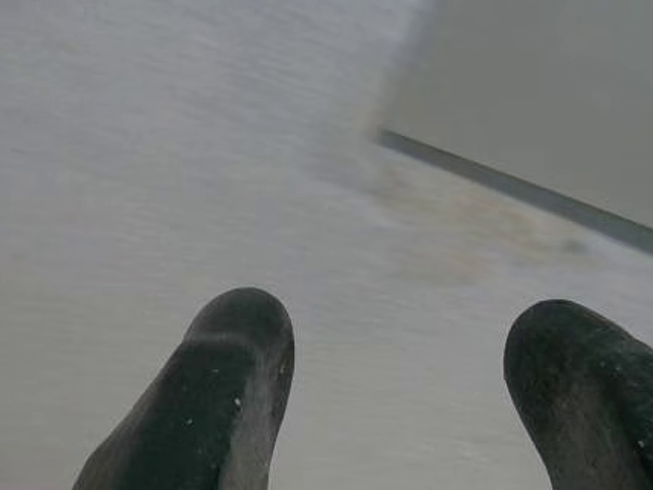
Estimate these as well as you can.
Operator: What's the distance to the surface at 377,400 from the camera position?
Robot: 25.6 centimetres
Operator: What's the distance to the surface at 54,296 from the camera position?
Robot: 23.4 centimetres
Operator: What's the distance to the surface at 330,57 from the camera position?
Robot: 18.8 centimetres
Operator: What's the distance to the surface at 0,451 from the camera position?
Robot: 27.3 centimetres
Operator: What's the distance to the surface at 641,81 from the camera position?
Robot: 18.5 centimetres
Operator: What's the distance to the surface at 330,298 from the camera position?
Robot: 23.2 centimetres
